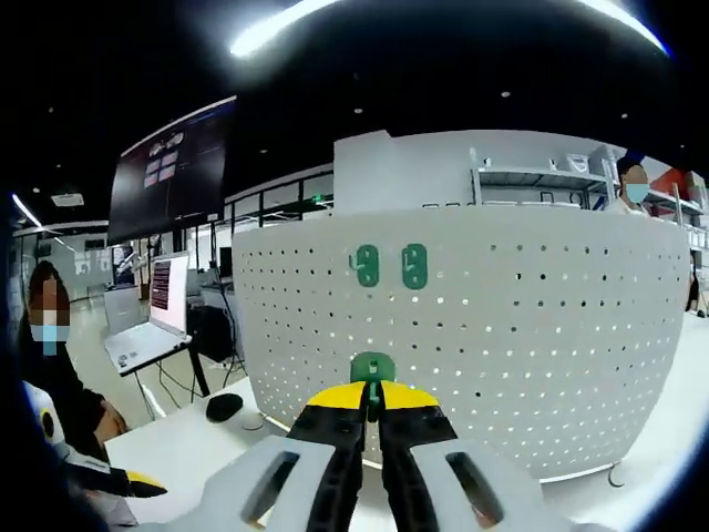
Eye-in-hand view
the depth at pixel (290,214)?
Around 4.112 m.
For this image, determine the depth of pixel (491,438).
Around 0.201 m.
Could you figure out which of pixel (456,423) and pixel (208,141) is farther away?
Pixel (208,141).
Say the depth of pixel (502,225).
Around 0.188 m.
